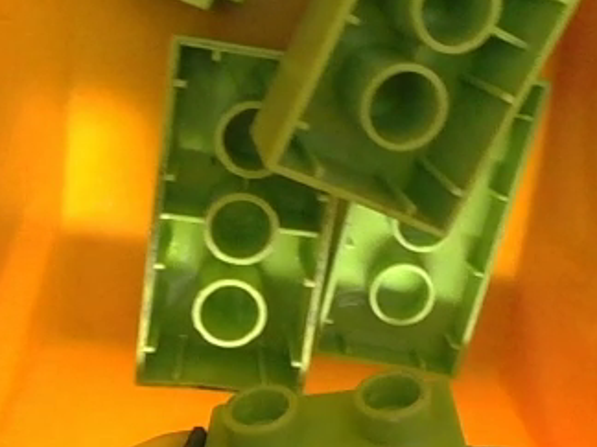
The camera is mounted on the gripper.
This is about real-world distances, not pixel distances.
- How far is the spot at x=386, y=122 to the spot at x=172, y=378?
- 62 millimetres
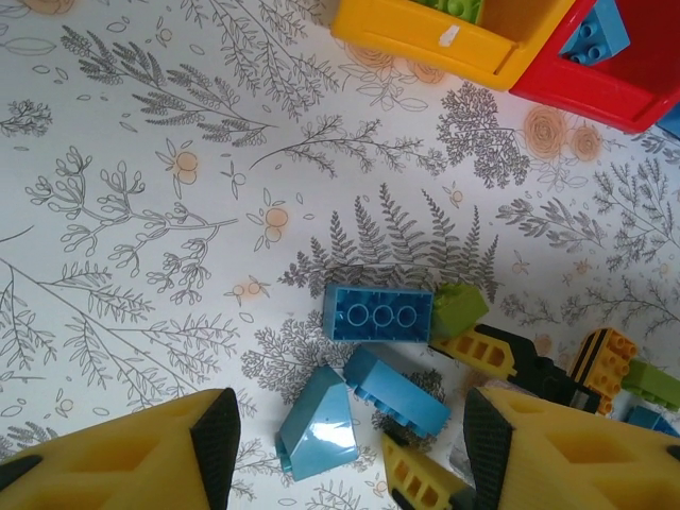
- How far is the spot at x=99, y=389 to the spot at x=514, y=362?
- 225 millimetres
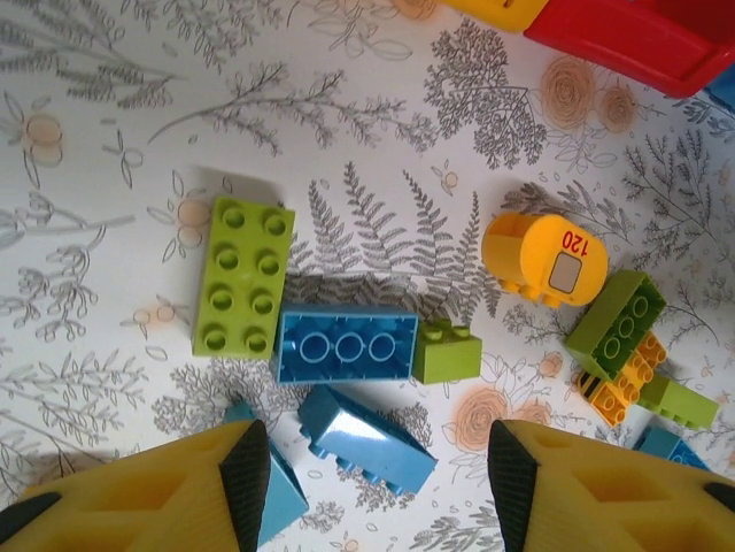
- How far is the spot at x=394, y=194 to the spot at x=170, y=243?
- 104 millimetres
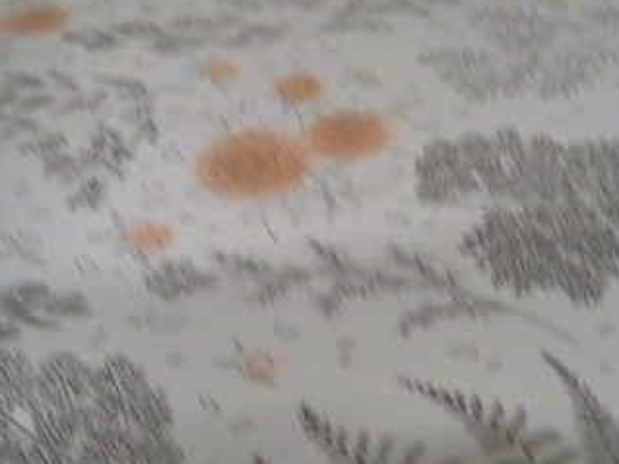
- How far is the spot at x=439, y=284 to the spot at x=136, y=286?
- 96 millimetres
